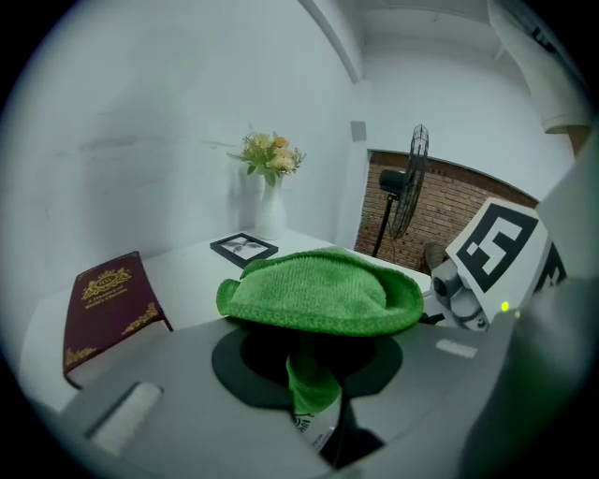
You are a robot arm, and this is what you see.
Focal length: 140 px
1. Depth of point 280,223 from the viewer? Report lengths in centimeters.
42.8 centimeters or so.
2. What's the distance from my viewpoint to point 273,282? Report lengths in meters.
0.063 meters.
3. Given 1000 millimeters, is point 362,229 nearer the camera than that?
no
